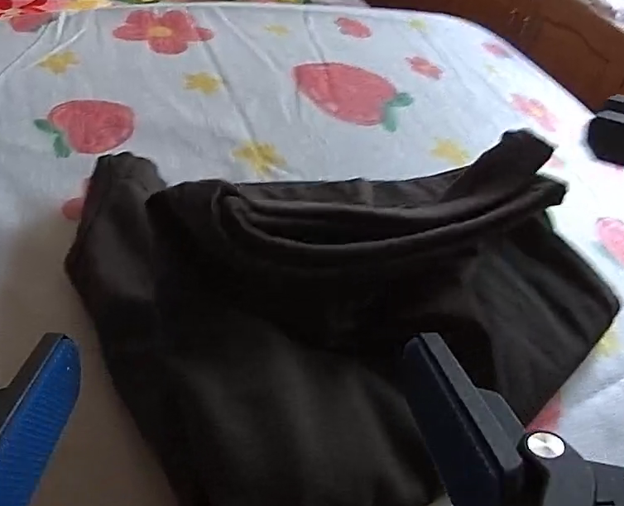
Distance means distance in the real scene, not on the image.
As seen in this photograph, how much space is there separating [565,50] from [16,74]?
57.07 inches

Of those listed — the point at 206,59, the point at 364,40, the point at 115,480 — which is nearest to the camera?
the point at 115,480

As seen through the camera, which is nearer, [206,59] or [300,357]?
[300,357]

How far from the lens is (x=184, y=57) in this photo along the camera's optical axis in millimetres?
297

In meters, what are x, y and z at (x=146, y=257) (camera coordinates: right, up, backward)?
(-0.055, -0.002, -0.164)

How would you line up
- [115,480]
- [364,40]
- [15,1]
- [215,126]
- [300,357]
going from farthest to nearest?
1. [15,1]
2. [364,40]
3. [215,126]
4. [300,357]
5. [115,480]

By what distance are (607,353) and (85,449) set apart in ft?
0.747

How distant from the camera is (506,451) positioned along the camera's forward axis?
78mm

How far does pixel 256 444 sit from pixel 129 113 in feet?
0.611

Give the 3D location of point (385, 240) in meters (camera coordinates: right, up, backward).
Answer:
(0.024, 0.004, -0.166)

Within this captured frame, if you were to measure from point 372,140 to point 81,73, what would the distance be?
0.559ft

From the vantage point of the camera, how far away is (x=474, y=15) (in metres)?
1.505

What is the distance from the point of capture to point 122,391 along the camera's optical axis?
14.7 cm

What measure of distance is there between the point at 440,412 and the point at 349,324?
0.073 meters

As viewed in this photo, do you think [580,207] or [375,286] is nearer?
[375,286]

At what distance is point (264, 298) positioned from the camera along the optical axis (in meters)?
0.160

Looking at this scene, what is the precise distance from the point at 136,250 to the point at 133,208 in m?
0.017

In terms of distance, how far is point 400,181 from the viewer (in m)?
0.254

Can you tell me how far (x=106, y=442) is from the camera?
0.137 m

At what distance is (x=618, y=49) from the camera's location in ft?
3.657

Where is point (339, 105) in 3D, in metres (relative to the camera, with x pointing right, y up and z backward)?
(0.018, 0.088, -0.301)

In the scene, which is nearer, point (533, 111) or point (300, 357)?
point (300, 357)

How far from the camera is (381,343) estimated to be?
169 mm
